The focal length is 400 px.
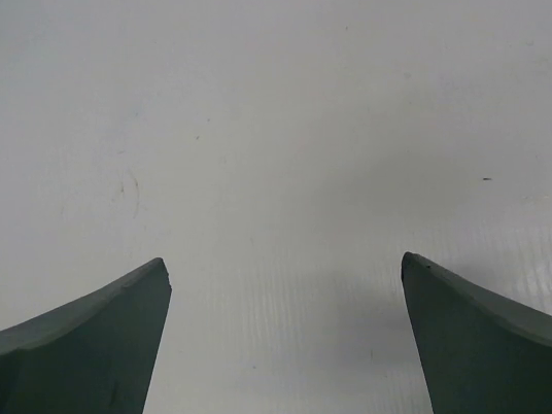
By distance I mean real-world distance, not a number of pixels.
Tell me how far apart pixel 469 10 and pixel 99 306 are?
0.864ft

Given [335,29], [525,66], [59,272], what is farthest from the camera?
[59,272]

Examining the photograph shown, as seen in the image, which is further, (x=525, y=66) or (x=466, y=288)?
(x=525, y=66)

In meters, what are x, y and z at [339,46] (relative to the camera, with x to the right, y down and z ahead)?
(0.044, -0.112, 0.282)

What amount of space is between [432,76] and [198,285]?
0.212 metres

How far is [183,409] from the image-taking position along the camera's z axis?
0.278m

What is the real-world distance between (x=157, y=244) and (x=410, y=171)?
0.648ft

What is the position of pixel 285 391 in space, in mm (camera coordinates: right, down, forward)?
(6, 116, 248)

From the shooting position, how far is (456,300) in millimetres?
100

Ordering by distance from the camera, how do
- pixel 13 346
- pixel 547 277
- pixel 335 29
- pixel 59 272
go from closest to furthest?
1. pixel 13 346
2. pixel 547 277
3. pixel 335 29
4. pixel 59 272

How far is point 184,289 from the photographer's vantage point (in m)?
0.297

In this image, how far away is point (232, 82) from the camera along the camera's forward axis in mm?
318

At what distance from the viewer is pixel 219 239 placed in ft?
0.960

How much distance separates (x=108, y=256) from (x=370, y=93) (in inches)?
9.65

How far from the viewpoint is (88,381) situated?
8.9 cm

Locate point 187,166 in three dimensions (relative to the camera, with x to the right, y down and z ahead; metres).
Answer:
(-0.069, -0.032, 0.320)

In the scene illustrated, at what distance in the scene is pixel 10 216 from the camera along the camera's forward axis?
1.354ft

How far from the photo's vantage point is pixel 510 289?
0.205 metres

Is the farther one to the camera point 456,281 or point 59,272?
point 59,272

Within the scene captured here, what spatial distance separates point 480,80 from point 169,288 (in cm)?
21.0

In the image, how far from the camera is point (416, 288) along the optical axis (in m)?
0.132

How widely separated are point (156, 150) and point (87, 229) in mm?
96

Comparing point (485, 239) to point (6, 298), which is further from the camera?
point (6, 298)
